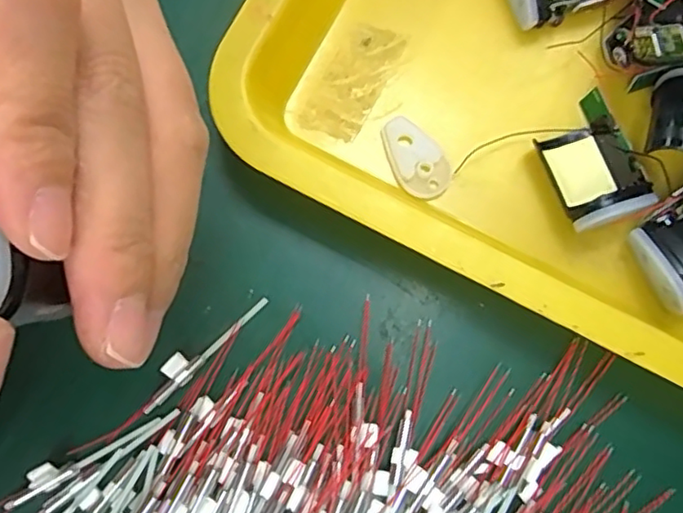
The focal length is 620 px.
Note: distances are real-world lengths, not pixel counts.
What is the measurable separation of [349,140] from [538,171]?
0.08 m

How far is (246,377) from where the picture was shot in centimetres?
23.8

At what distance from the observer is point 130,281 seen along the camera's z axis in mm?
113

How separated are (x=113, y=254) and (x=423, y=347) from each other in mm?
153

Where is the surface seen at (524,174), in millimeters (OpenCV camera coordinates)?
(75, -33, 252)

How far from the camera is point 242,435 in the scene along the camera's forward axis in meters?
0.23

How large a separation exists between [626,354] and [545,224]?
61 millimetres

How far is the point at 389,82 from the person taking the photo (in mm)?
258

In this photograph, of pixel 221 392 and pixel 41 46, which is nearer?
pixel 41 46

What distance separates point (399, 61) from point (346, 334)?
0.379 feet

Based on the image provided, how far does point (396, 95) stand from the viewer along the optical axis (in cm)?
25.7

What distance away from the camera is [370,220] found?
0.722 ft

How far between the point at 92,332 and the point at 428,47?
199mm

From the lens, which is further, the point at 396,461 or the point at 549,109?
the point at 549,109

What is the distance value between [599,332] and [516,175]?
0.07m

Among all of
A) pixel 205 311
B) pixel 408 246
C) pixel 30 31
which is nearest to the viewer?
pixel 30 31

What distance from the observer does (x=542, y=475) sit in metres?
0.23

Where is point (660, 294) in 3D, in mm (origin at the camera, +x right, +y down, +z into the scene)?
(123, 15, 235)

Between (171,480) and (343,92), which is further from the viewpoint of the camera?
(343,92)

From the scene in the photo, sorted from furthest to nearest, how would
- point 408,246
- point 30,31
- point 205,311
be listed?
point 205,311
point 408,246
point 30,31

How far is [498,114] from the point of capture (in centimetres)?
25.6

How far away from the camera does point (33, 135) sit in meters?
0.10

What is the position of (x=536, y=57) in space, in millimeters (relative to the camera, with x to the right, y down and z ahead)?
(83, -84, 261)
